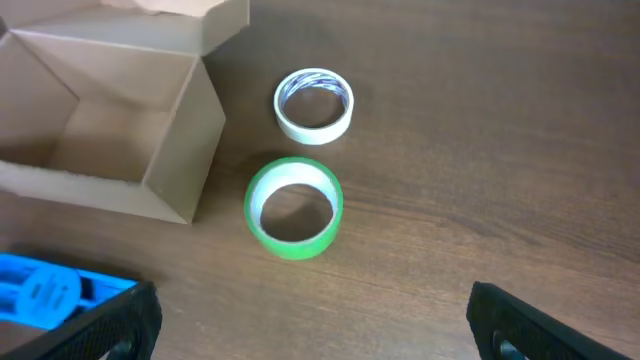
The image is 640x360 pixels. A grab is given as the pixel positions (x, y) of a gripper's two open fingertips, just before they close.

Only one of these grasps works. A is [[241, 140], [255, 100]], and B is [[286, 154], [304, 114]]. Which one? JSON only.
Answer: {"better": "B", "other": "misses"}

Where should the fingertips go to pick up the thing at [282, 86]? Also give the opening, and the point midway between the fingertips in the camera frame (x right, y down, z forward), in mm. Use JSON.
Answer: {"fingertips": [[267, 109], [292, 108]], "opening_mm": 30, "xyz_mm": [-44, -83, 385]}

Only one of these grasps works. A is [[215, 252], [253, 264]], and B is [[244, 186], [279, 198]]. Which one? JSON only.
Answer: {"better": "B", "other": "misses"}

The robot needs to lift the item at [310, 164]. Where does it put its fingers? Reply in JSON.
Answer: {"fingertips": [[291, 199], [296, 152]]}

